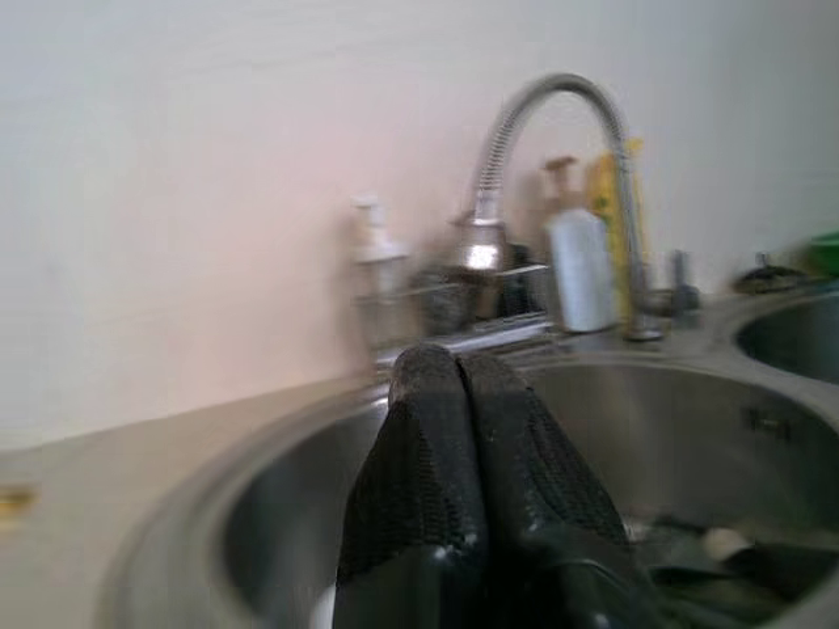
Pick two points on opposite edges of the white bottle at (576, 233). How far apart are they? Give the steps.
True size ≈ 18.5 cm
Edges: (563, 159), (594, 330)
Apparent size = sqrt((594 - 563)^2 + (330 - 159)^2) = 174 px
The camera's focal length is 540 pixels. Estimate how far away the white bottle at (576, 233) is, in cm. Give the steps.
Distance = focal length * true size / apparent size = 540 * 18.5 / 174 = 57.4 cm
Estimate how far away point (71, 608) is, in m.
0.263
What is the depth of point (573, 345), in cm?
55.0
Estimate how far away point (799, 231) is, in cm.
72.3
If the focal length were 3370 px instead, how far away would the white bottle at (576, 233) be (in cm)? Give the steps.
Distance = focal length * true size / apparent size = 3370 * 18.5 / 174 = 358.3 cm
